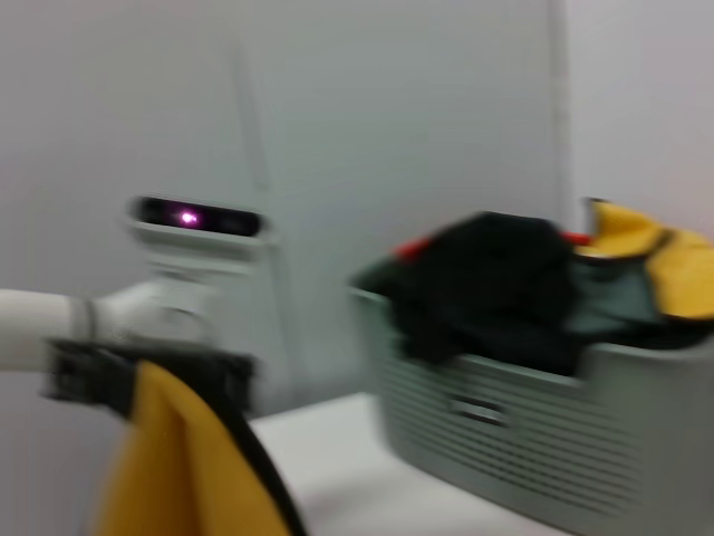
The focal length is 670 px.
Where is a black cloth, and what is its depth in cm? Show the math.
Pixel: (489, 293)
Endpoints: (392, 280), (574, 298)
Apparent span = sqrt((574 - 392)^2 + (298 - 280)^2) = 183 px
True span: about 18.6 cm
Distance from the camera = focal length * true span / apparent span = 670 * 18.6 / 183 = 68.1 cm
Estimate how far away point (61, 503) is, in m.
0.849
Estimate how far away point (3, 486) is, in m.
0.822
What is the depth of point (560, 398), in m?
0.567
